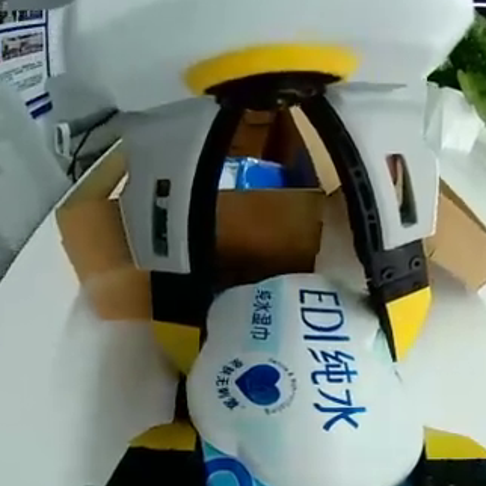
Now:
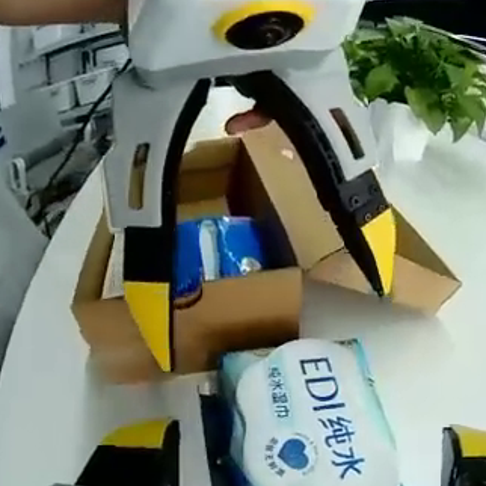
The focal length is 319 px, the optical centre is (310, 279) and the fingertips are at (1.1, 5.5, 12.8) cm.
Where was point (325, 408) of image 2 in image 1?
[320, 338]
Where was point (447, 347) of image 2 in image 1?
out of view
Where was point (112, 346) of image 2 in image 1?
[98, 269]
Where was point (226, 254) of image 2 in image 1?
[244, 183]
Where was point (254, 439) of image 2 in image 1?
[209, 358]
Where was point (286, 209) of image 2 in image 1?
[318, 152]
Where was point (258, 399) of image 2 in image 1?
[233, 316]
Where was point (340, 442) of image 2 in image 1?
[333, 382]
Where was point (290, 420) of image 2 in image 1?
[268, 344]
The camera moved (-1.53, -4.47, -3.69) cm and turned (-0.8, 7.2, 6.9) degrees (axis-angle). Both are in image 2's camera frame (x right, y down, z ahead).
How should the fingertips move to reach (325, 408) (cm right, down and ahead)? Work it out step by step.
Match in image 1: (320, 338)
Lens distortion: too large to triangulate
Depth ~ 15.4 cm
Right of the camera ~ 0.7 cm
Down from the camera ~ 6.6 cm
From the fingertips = (right, down, depth) - fingertips = (0.7, 6.6, 15.4) - (1.1, 5.5, 12.8) = (-0.4, 1.1, 2.6) cm
Between the fingers? no
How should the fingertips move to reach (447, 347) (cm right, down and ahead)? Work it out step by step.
Match in image 1: out of view, so can't triangulate
Depth ~ 27.1 cm
Right of the camera ~ 12.6 cm
Down from the camera ~ 6.3 cm
From the fingertips = (right, down, depth) - fingertips = (12.6, 6.3, 27.1) - (1.1, 5.5, 12.8) = (11.5, 0.8, 14.3) cm
Between the fingers? no
